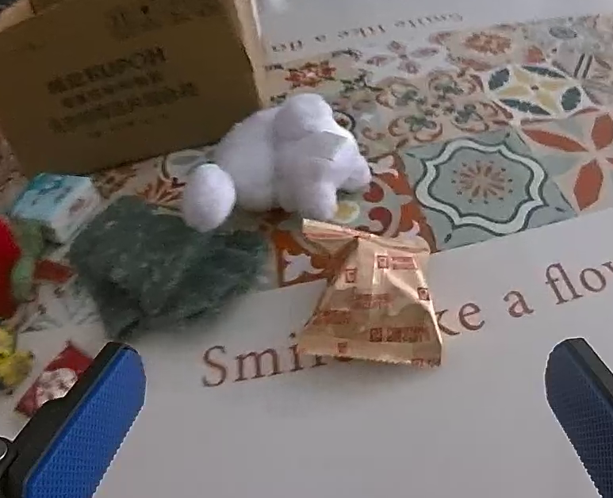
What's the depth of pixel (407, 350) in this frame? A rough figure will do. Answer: approx. 9 inches
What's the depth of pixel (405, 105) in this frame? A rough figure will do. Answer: approx. 15 inches
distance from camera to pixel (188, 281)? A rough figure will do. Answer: approx. 11 inches
